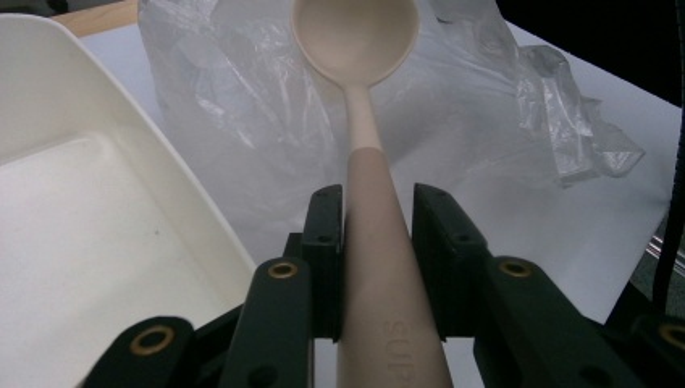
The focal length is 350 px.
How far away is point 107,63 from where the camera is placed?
338mm

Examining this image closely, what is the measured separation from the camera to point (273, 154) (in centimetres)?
29.1

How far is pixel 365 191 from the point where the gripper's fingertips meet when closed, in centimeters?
1.1

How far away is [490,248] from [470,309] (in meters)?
0.200

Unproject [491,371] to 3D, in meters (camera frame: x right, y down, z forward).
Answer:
(0.028, 0.034, 0.066)

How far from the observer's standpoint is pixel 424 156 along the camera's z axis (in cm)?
31.1

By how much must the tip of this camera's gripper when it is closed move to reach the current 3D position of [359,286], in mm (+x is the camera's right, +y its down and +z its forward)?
(-6, 14, -34)

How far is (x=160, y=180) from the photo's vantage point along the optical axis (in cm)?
20.1

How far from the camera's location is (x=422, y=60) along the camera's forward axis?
39.6 cm

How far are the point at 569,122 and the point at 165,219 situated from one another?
0.375 metres

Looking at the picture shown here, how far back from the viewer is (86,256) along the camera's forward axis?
0.721 feet

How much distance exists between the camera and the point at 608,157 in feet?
1.080

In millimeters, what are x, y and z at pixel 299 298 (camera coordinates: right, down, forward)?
(-8, 19, 63)

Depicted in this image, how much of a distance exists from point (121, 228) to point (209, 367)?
210 mm

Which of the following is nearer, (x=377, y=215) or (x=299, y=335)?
(x=299, y=335)

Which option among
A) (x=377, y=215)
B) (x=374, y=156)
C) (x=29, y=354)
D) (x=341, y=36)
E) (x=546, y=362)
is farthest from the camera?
(x=341, y=36)

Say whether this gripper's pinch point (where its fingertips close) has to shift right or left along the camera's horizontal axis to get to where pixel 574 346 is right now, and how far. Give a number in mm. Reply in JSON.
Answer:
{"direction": "right", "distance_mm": 24}

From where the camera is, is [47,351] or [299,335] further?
[47,351]

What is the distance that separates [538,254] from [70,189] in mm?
342

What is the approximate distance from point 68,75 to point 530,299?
0.964ft

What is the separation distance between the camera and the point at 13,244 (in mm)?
218

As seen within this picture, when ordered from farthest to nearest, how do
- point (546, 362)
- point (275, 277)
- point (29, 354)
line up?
point (29, 354) > point (275, 277) > point (546, 362)

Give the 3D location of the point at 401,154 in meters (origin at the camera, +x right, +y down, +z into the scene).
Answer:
(0.051, -0.035, 0.309)

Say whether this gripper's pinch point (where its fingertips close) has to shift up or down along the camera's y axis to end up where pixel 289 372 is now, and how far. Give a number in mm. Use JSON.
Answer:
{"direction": "down", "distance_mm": 17}

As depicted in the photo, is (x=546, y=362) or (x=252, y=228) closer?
(x=546, y=362)

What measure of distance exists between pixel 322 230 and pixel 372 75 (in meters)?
0.179

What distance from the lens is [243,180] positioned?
0.272 meters
